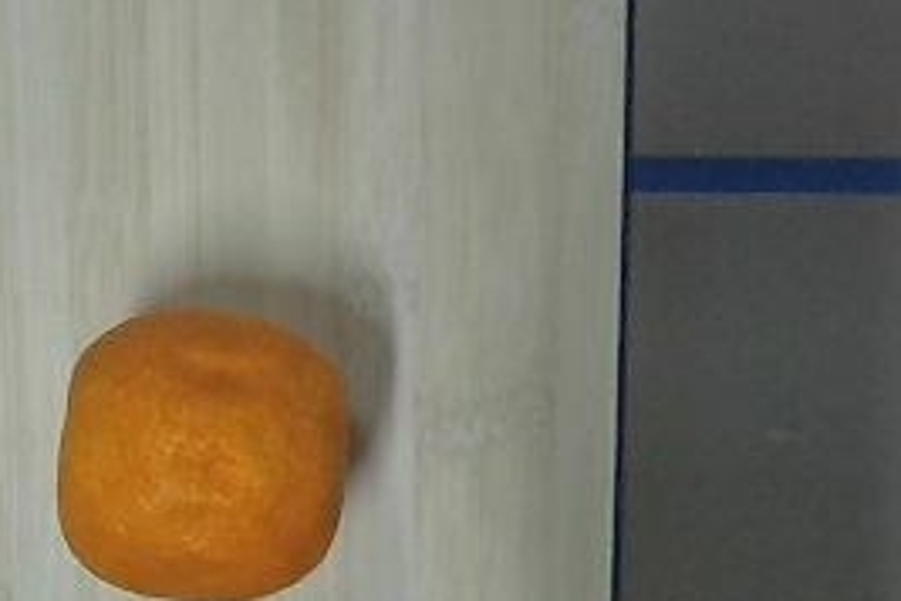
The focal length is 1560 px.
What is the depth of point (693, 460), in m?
0.411
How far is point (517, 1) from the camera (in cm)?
37.3
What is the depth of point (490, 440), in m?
0.399
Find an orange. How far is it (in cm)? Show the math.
Location: (204, 454)
Edges: (186, 599), (227, 312)
Apparent size = sqrt((227 - 186)^2 + (599 - 312)^2) = 290 px
Actual size: about 6.8 cm
Depth = focal length * actual size / apparent size = 1560 * 6.8 / 290 = 36.6 cm
